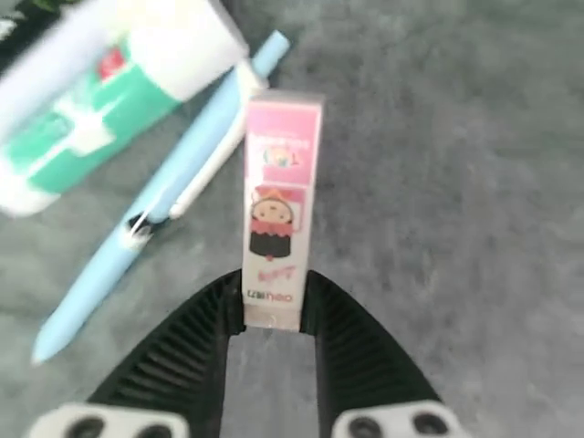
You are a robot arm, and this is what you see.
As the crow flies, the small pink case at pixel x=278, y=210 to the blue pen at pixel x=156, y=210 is 46 millimeters.
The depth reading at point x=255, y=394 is 173 millimeters.
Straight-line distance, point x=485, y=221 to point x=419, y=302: 38 millimeters.
